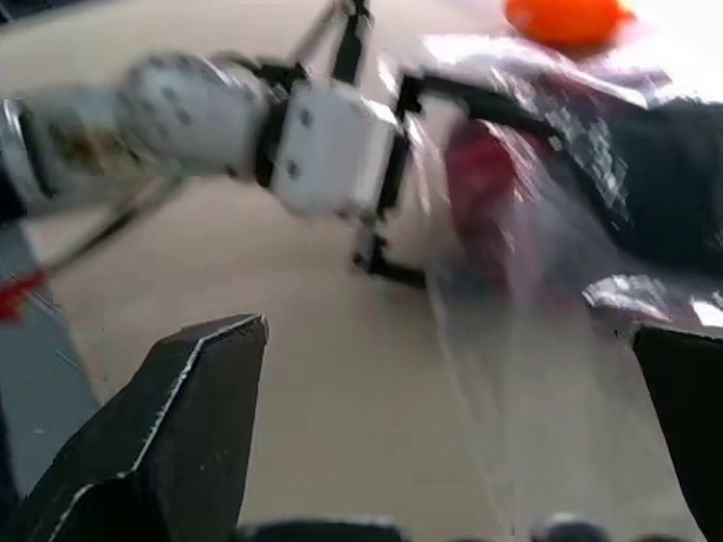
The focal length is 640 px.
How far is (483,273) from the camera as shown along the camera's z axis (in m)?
0.286

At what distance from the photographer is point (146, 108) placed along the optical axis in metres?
0.289

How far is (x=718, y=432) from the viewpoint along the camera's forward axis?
0.075m

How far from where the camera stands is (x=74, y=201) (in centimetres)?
32.5

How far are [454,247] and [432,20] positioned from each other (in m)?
0.265

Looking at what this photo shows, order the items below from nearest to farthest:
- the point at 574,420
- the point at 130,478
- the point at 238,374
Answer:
the point at 130,478, the point at 238,374, the point at 574,420

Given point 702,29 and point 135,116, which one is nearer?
point 135,116

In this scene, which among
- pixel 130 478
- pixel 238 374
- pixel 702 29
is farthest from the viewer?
pixel 702 29

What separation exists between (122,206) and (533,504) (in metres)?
0.272

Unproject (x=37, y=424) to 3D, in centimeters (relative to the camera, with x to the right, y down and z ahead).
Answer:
(-13.7, 6.5, 27.2)

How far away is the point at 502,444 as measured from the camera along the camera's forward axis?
22.9 centimetres

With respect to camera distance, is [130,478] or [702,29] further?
[702,29]

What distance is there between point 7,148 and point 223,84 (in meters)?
0.110

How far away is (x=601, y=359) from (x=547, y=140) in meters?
0.112

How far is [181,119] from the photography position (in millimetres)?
288

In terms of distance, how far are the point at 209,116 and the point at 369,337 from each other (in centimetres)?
12.1

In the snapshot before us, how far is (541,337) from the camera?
258 millimetres

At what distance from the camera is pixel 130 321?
30.4 centimetres

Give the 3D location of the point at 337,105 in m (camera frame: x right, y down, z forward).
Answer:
(-0.009, -0.070, 0.271)

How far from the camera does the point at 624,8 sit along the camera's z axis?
0.467m

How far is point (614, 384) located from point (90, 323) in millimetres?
238

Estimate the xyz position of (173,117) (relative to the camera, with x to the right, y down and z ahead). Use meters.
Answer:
(-0.082, -0.067, 0.288)

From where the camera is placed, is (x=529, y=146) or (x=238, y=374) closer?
(x=238, y=374)
